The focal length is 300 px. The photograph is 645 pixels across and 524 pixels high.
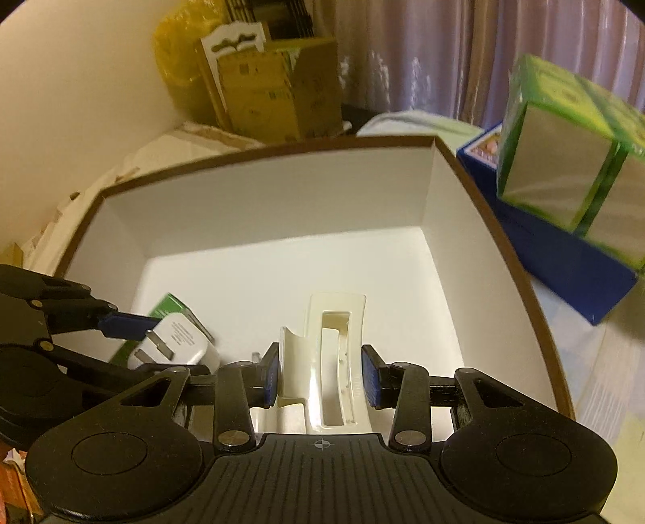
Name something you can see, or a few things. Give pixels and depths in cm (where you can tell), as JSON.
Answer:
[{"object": "green box", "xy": [171, 308]}, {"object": "blue box", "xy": [564, 242], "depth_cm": 20.6}, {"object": "adapter", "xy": [173, 343], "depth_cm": 17.9}]

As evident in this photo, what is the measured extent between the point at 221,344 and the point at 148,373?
0.460 feet

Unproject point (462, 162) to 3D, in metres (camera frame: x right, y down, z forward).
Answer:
(0.142, -0.118, 0.267)

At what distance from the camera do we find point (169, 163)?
1.051m

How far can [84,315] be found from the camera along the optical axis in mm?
143

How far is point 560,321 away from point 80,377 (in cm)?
37.7

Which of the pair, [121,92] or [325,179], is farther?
[121,92]

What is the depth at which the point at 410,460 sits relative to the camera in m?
0.050

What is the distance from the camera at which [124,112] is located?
1035 millimetres

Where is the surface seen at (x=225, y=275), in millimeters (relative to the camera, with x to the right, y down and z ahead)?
(-103, -3, 311)

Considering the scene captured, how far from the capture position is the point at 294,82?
0.818m

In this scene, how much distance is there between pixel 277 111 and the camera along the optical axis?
928 mm

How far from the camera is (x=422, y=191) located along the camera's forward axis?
0.281m

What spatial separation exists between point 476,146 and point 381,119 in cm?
27.3

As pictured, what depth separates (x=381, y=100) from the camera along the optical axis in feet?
4.647

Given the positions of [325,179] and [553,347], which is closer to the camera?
[553,347]

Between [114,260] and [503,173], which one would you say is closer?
[503,173]

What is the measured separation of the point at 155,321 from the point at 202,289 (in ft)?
0.378
